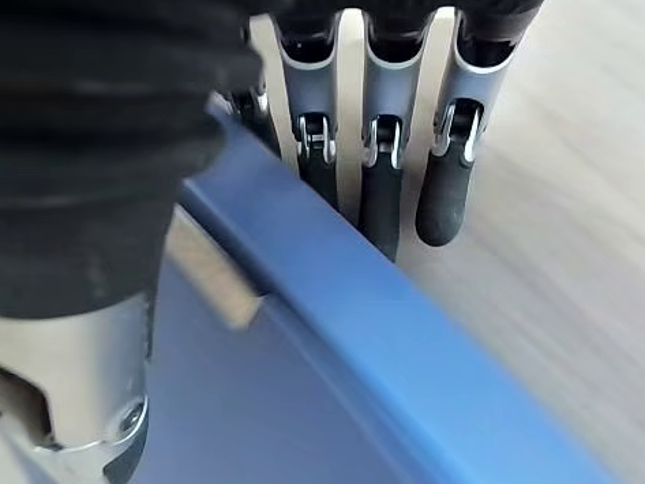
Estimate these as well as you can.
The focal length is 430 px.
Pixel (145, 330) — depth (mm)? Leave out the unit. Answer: 71
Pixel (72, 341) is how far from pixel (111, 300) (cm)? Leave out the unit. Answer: 0.8
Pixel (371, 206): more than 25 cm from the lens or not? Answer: Nope
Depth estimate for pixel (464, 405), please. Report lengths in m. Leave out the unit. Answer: 0.105
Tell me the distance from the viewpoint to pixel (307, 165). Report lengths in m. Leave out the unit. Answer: 0.147
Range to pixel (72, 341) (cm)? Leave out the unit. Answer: 6.0
